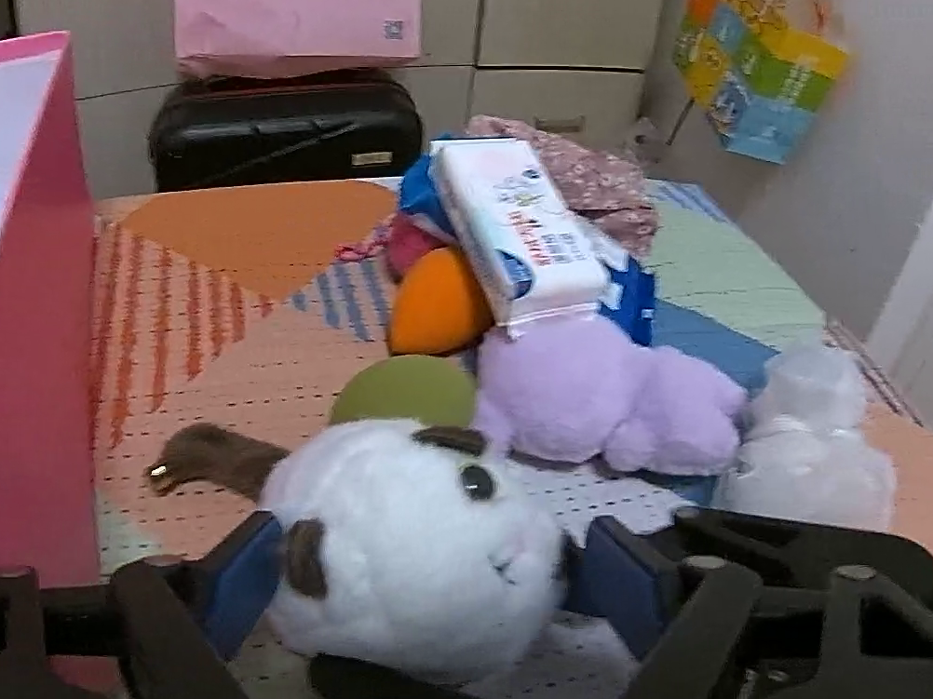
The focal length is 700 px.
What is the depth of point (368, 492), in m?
0.141
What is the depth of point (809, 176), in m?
0.802
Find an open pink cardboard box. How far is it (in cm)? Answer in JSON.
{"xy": [20, 314], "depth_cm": 15.2}
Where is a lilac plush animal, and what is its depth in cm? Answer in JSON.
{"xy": [607, 397], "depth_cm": 22.7}
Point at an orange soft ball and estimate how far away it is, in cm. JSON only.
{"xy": [435, 314], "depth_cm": 27.1}
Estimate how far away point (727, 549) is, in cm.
16.6
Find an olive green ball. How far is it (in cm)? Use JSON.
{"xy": [407, 393], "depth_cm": 20.6}
